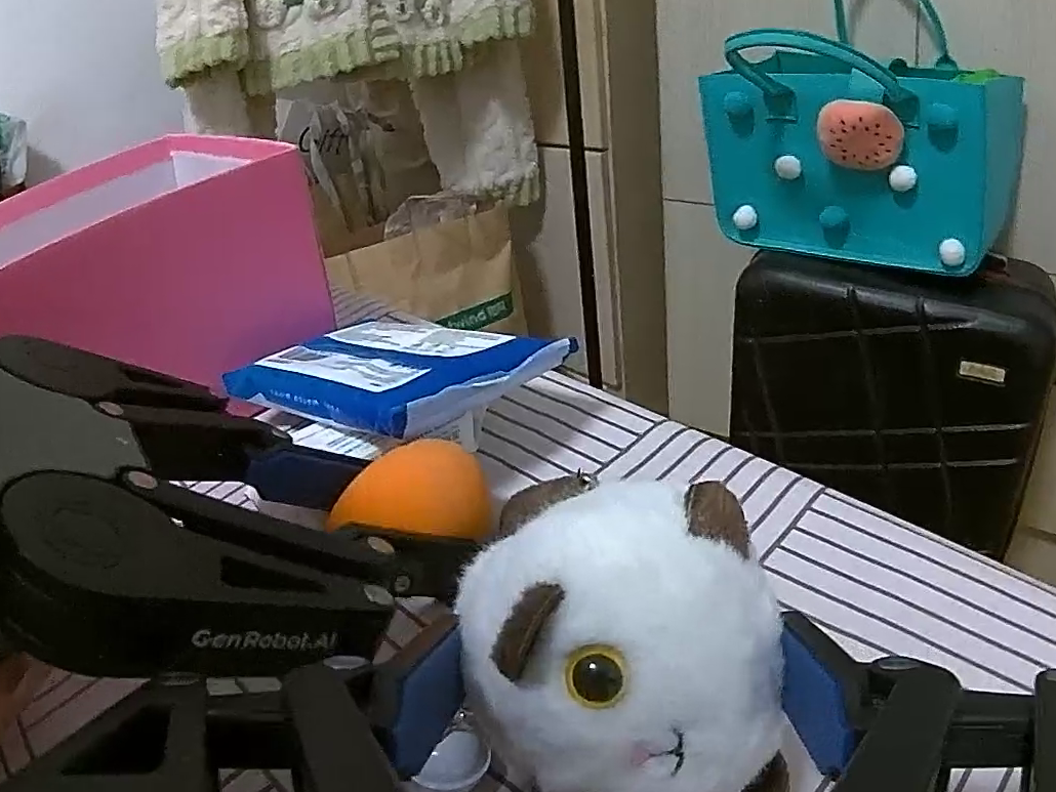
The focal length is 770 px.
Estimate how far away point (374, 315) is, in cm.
38.2
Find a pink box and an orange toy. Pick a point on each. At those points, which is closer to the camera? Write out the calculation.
Pink box: pixel (175, 255), depth: about 25.2 cm
Orange toy: pixel (425, 486), depth: about 20.8 cm
Compare the depths: 20.8 < 25.2
Answer: orange toy
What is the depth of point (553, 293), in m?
1.373
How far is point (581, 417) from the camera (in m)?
0.295
